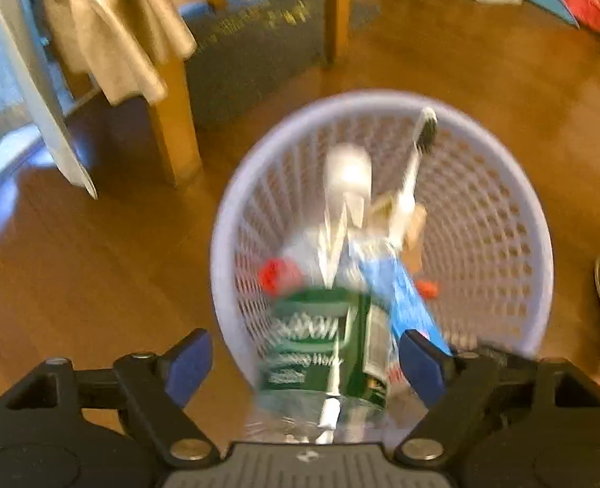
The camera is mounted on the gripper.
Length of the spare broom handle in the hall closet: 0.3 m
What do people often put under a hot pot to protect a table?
A trivet
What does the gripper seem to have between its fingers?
A clear bottle with a green label
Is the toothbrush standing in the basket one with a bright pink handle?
No, the toothbrush's handle is white.
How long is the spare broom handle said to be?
0.3 m
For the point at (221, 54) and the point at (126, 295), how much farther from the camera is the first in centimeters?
23.3
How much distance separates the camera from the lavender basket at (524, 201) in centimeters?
24.6
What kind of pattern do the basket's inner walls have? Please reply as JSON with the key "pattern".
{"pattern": "mesh of small holes"}
